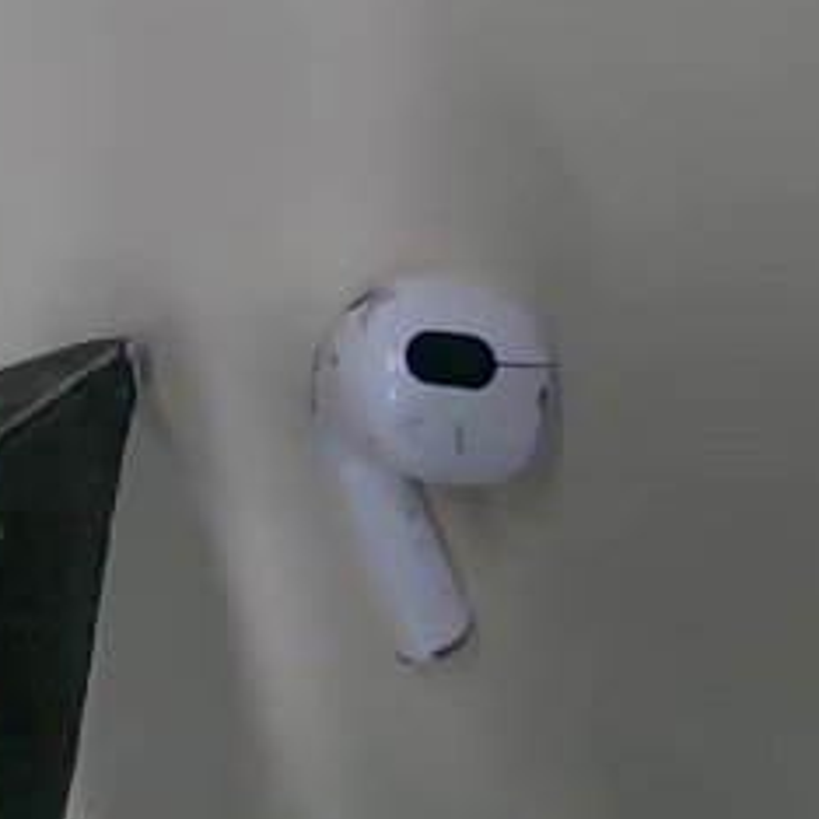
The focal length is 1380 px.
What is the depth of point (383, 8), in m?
0.101
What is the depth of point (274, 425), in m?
0.105
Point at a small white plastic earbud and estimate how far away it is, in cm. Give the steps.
Pixel: (432, 372)
Endpoints: (378, 595), (456, 283)
Apparent span = sqrt((456 - 378)^2 + (595 - 283)^2) = 322 px
Real span: about 2.5 cm
Depth = focal length * real span / apparent span = 1380 * 2.5 / 322 = 10.7 cm
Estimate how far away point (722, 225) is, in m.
0.104
